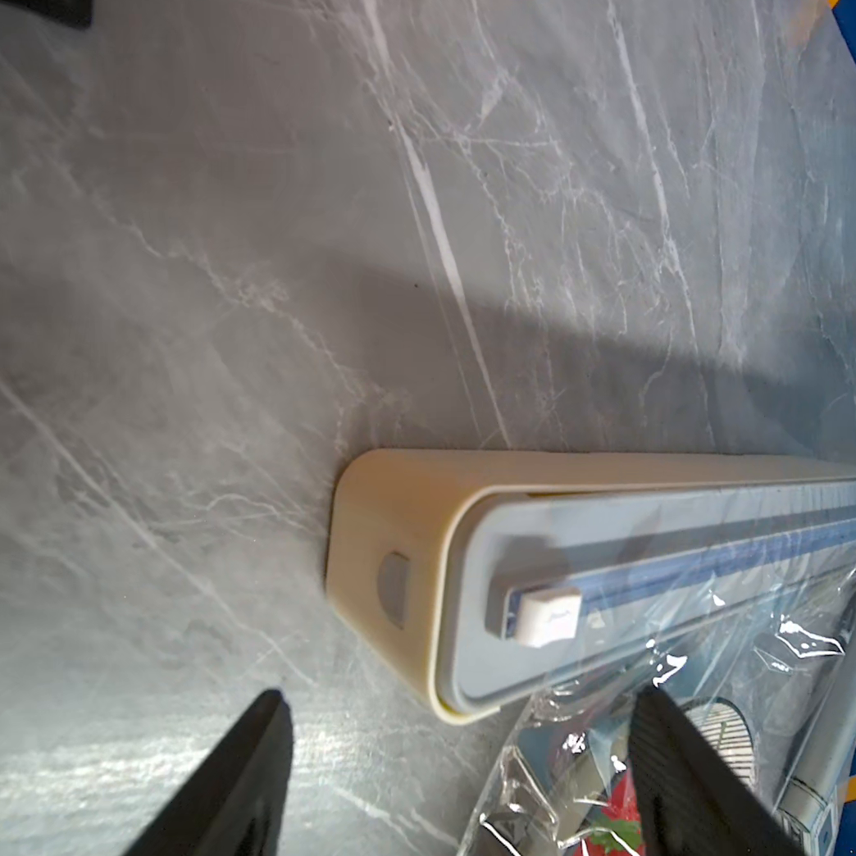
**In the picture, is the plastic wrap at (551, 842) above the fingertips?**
no

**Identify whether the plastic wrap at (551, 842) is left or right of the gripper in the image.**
right

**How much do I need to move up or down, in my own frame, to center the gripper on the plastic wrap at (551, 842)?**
down: 13.2 centimetres

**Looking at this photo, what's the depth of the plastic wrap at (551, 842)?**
about 19.7 centimetres

